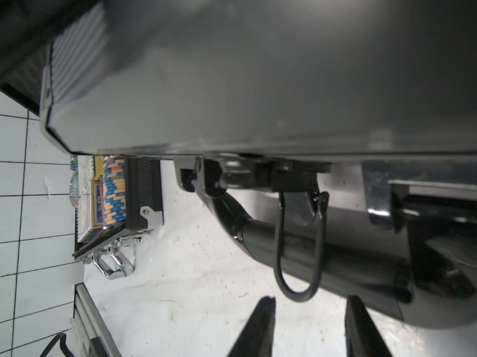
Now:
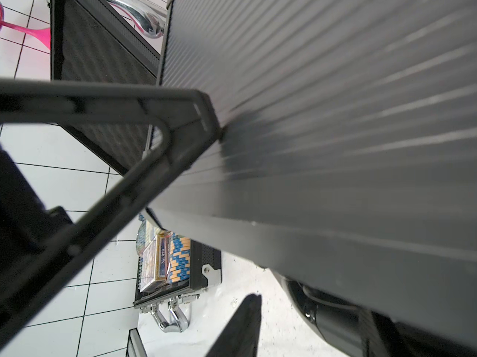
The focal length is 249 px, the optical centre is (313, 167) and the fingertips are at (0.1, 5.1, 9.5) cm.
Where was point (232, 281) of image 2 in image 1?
[173, 221]
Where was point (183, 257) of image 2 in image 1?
[118, 200]
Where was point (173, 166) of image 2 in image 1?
[30, 17]
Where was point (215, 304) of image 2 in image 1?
[158, 245]
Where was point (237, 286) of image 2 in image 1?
[178, 225]
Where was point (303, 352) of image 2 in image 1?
[238, 273]
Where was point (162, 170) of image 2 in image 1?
[15, 21]
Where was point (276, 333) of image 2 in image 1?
[215, 262]
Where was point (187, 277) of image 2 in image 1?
[124, 219]
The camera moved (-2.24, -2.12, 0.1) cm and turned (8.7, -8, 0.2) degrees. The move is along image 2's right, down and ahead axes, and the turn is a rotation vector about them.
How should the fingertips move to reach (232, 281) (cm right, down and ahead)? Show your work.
In image 1: (173, 221)
Lens distortion: small, but non-square pixels can throw off triangulation
Estimated depth ~ 27.1 cm
Right of the camera ~ -8.9 cm
Down from the camera ~ 11.6 cm
From the fingertips = (right, down, depth) - fingertips = (-8.9, 11.6, 27.1) - (0.1, 5.1, 9.5) = (-9.0, 6.5, 17.6) cm
Would closing now pinch that exact spot? no
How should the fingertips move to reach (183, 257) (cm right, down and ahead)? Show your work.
In image 1: (118, 200)
Lens distortion: small, but non-square pixels can throw off triangulation
Estimated depth ~ 28.8 cm
Right of the camera ~ -15.1 cm
Down from the camera ~ 9.8 cm
From the fingertips = (right, down, depth) - fingertips = (-15.1, 9.8, 28.8) - (0.1, 5.1, 9.5) = (-15.2, 4.7, 19.3) cm
Would closing now pinch that exact spot? no
